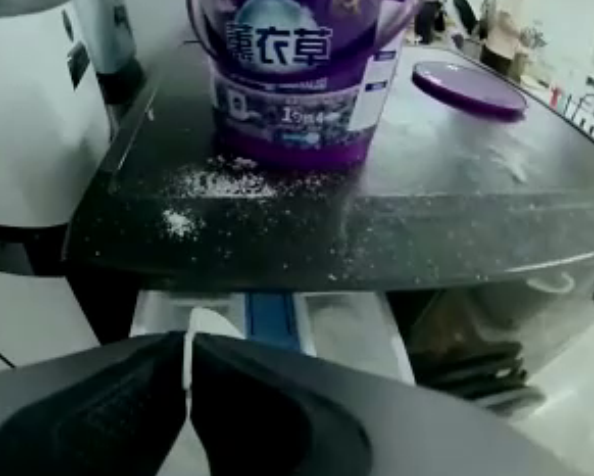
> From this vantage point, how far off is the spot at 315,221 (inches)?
around 7.0 inches
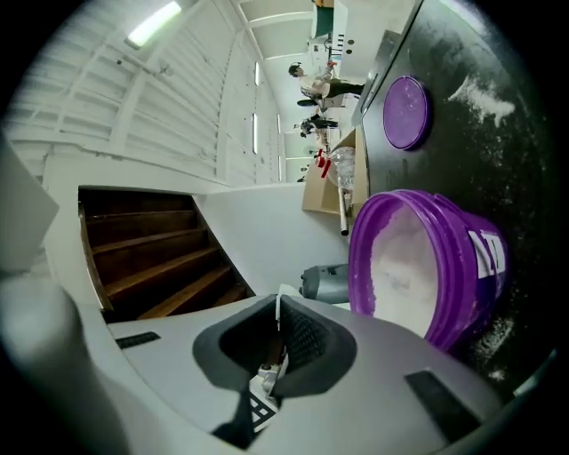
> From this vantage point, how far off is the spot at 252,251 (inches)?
around 58.7 inches
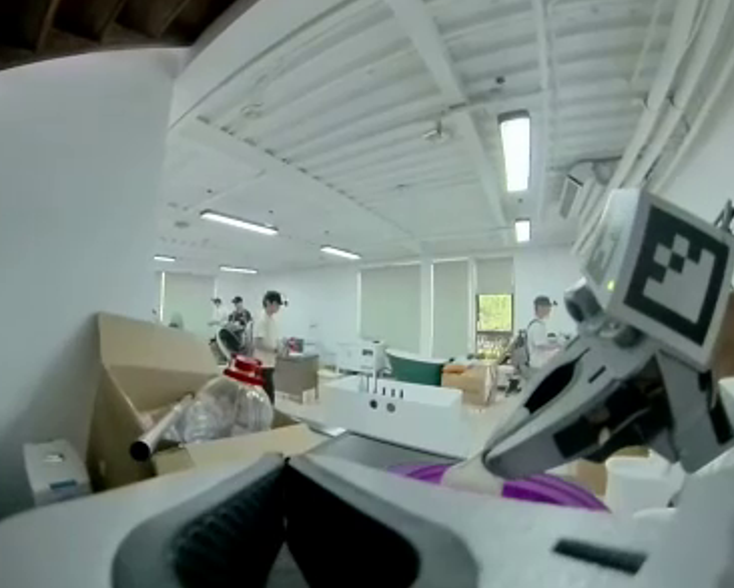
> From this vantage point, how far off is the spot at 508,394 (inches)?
around 198.0 inches
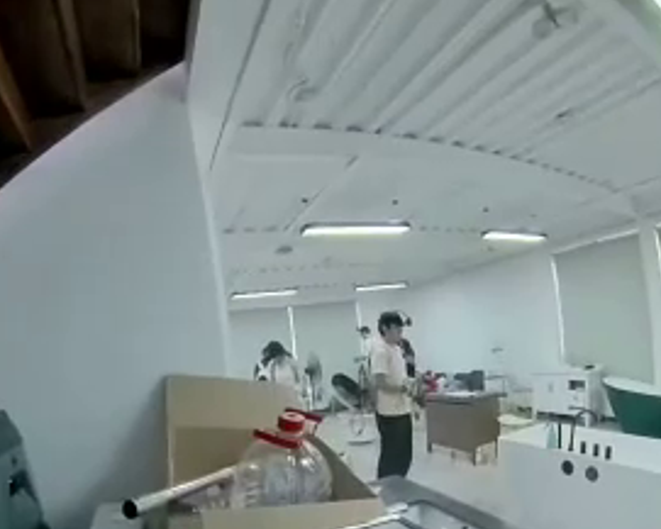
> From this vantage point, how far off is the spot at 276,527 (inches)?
around 24.3 inches
